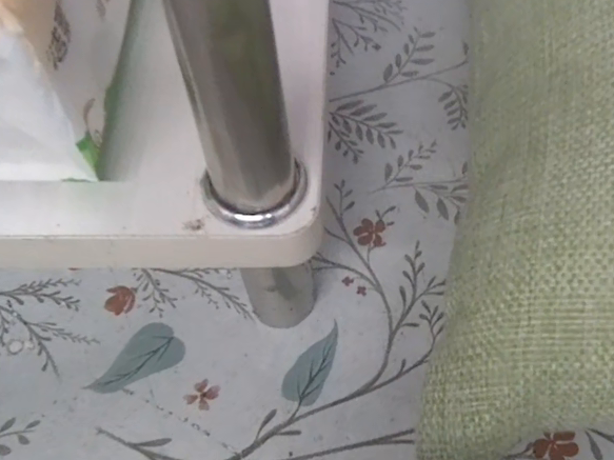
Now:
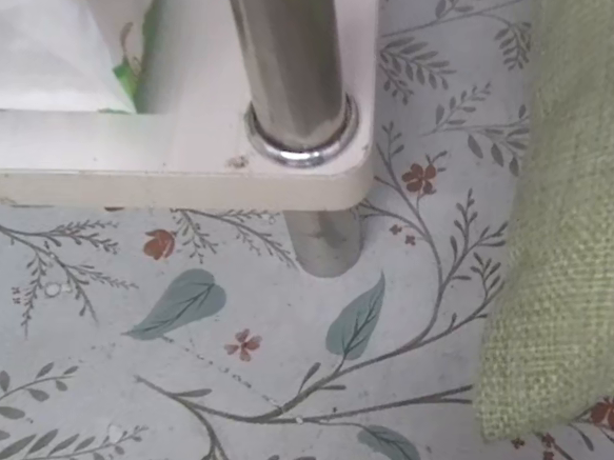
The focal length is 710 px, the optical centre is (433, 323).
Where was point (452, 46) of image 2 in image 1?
[399, 108]
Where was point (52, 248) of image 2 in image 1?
[14, 307]
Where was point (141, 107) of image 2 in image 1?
[102, 176]
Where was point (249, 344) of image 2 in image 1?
[207, 394]
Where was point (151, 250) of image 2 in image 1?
[112, 306]
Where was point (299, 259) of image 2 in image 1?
[255, 311]
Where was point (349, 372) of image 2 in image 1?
[304, 417]
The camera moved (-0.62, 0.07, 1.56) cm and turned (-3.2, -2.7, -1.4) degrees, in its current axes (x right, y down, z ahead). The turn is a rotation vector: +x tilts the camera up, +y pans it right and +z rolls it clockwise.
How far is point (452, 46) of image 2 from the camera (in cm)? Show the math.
In image 1: (399, 108)
Lens distortion: small, but non-square pixels can throw off triangulation
Estimated depth ≈ 29.8 cm
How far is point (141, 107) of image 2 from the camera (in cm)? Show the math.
In image 1: (102, 176)
Lens distortion: small, but non-square pixels can throw off triangulation
Estimated depth ≈ 19.5 cm
